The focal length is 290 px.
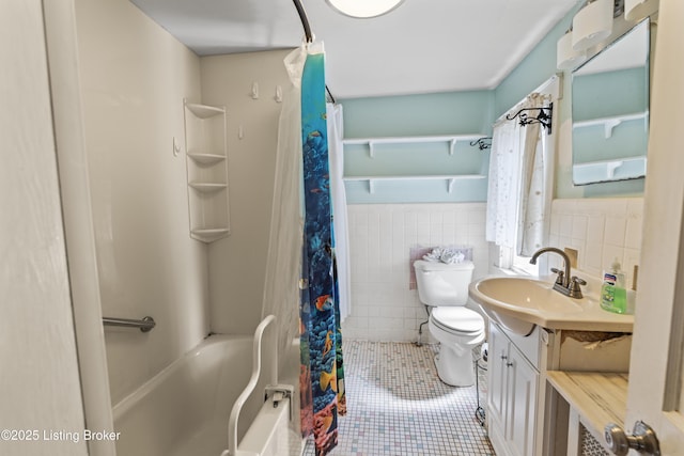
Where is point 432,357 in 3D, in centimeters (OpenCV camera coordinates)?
(79, 113, 256)

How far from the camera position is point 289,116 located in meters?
1.48

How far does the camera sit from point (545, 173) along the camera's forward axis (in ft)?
5.64

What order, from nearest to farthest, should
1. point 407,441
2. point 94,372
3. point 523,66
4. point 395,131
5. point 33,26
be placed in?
point 33,26 < point 94,372 < point 407,441 < point 523,66 < point 395,131

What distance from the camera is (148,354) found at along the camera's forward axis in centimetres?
151

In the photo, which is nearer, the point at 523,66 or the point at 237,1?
the point at 237,1

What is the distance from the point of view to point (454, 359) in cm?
216

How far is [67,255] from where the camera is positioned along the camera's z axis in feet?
1.00

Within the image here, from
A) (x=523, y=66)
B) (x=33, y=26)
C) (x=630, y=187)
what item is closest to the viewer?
(x=33, y=26)

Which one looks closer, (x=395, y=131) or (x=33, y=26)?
(x=33, y=26)

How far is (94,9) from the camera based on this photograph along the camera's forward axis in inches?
48.3

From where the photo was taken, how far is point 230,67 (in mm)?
1895

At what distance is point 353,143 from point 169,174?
1594 millimetres

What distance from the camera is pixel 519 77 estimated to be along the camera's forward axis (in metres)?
2.07

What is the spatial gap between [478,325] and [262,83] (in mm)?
2184

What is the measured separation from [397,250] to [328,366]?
1527 mm

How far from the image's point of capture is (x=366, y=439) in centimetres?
174

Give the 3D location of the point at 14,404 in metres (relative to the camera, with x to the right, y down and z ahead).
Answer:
(-0.29, 0.15, 0.26)

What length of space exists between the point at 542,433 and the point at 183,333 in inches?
72.0

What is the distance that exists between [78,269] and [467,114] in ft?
9.43

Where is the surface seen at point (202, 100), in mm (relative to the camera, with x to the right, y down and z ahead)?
(-920, -839, 1941)

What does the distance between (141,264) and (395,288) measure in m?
2.04

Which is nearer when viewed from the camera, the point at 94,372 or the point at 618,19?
the point at 94,372
